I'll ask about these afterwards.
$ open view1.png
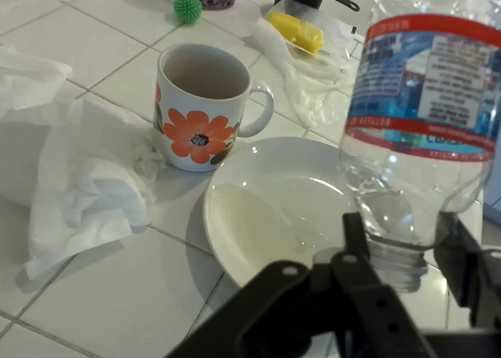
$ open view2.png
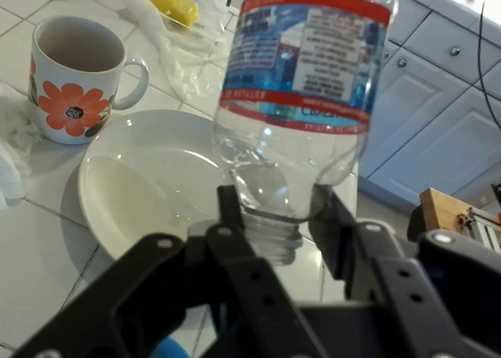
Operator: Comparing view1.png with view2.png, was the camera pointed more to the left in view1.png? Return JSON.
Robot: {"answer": "yes"}
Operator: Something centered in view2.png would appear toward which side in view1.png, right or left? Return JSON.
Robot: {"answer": "right"}
